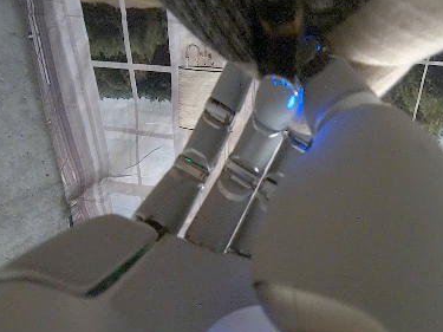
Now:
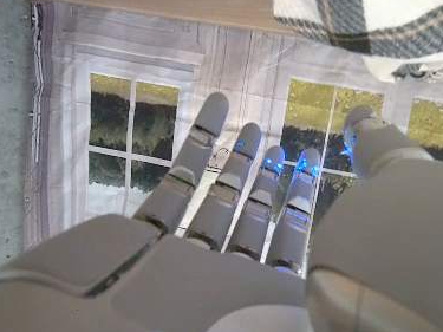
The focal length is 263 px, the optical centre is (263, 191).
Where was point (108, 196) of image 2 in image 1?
[120, 109]
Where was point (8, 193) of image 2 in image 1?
[32, 118]
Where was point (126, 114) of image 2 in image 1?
[120, 22]
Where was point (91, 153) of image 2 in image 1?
[96, 68]
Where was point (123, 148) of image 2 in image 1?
[124, 59]
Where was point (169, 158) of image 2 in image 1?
[168, 64]
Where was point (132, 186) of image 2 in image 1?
[140, 96]
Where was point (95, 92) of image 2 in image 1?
[84, 3]
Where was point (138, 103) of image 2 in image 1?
[129, 9]
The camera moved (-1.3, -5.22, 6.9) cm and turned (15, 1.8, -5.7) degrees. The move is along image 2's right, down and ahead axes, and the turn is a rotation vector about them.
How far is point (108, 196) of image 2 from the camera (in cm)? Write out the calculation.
Match in image 1: (120, 109)
Lens distortion: small, but non-square pixels can throw off triangulation
Depth by eye ≈ 51.1 cm
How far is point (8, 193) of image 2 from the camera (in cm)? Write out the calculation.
Match in image 1: (32, 118)
Lens distortion: small, but non-square pixels can throw off triangulation
Depth by eye ≈ 54.5 cm
